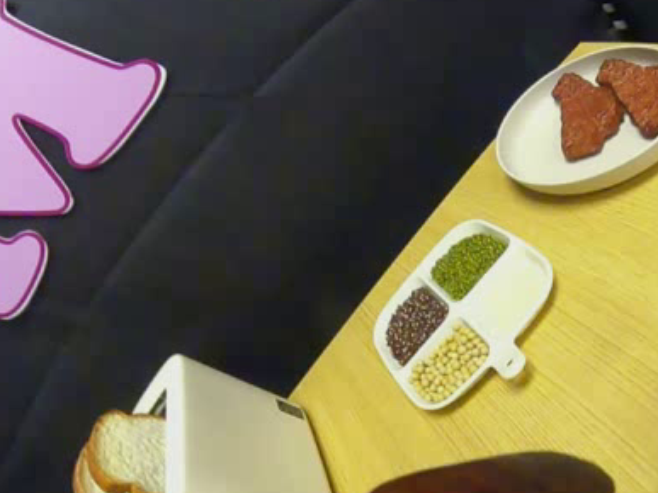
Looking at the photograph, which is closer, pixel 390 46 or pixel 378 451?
pixel 378 451

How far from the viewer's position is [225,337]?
2.095 feet

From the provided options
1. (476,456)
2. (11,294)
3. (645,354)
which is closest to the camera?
(645,354)

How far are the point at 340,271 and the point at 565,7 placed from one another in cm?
58.1

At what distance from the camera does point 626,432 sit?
262 mm

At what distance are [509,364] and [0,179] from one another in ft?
1.82

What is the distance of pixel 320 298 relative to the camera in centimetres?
67.0

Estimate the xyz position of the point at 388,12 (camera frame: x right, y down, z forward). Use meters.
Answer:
(0.067, -0.346, 0.637)

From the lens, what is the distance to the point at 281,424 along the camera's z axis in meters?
0.47

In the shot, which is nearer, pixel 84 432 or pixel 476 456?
pixel 476 456

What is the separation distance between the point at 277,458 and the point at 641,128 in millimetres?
428

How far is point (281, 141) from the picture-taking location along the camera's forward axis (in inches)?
24.60

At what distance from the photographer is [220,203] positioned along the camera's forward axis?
2.018 feet

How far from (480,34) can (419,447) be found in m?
0.60

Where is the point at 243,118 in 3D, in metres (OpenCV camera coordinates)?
(-0.096, -0.171, 0.608)

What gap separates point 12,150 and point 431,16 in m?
0.53

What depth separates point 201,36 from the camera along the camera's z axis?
1.892 feet

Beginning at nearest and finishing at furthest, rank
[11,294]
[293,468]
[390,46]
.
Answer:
[293,468] → [11,294] → [390,46]

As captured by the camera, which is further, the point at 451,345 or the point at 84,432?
the point at 84,432

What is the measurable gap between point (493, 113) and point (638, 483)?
0.59 m

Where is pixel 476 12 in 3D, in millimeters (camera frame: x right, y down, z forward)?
(188, -379, 672)

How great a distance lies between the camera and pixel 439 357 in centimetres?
41.8

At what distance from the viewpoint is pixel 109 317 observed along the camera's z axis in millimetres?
592
